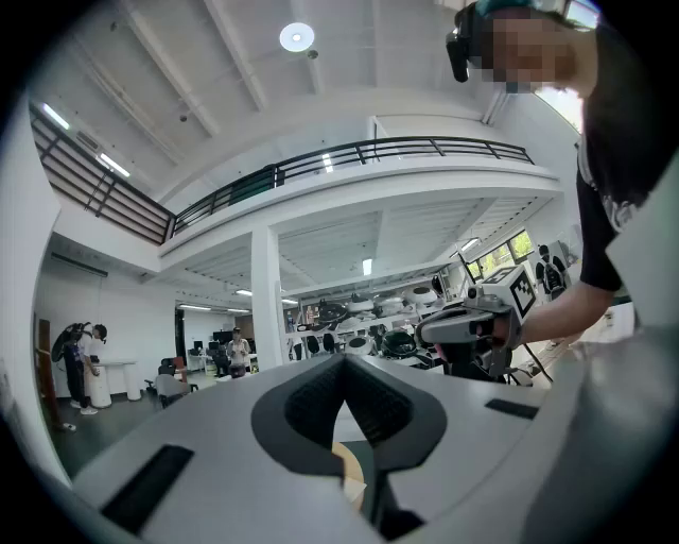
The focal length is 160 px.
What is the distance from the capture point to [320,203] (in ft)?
5.53

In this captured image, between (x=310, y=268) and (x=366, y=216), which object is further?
(x=310, y=268)

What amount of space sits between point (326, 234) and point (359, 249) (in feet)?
3.10

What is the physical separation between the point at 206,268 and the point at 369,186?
3498 mm

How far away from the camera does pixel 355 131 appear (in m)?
3.59

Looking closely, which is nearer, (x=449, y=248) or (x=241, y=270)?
(x=241, y=270)

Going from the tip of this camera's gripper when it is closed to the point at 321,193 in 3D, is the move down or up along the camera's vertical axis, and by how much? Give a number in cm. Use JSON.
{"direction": "up", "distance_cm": 96.8}

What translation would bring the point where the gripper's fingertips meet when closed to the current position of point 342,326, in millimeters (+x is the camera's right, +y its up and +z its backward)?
(-12, -428, -1310)

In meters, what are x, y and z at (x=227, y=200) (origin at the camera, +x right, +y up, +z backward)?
(-1.937, 1.240, -2.226)

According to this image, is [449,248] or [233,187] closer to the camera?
[233,187]

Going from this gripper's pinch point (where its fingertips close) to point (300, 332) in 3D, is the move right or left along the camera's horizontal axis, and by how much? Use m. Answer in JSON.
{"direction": "left", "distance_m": 0.415}

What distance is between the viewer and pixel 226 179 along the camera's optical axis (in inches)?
160.41

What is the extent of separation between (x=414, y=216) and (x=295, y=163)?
2.13 meters

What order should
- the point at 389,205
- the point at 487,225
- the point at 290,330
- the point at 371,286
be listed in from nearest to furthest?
the point at 290,330, the point at 389,205, the point at 371,286, the point at 487,225

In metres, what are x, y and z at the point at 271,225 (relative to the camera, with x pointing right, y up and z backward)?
(-0.828, 0.557, -1.727)

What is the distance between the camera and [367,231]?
271.7 cm

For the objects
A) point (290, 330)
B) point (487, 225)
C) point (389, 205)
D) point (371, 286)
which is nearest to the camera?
point (290, 330)

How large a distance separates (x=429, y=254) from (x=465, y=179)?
9.659ft

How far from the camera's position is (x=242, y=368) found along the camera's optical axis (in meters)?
2.19

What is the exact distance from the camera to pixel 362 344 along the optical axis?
157.4cm

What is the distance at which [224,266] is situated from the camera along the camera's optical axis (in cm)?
290.1

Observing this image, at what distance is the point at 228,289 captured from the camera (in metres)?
3.77

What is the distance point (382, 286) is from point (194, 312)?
257.40 inches

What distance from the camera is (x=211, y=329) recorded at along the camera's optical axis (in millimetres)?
5149

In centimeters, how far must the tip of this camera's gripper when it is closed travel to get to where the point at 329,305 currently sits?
157.2

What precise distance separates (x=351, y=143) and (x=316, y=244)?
1.81 meters

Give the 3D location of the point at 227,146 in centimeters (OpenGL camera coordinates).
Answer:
(-256.6, 285.4, -255.2)
